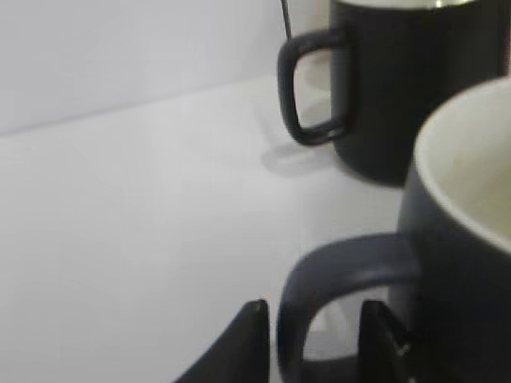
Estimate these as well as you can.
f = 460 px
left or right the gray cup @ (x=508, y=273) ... Right.
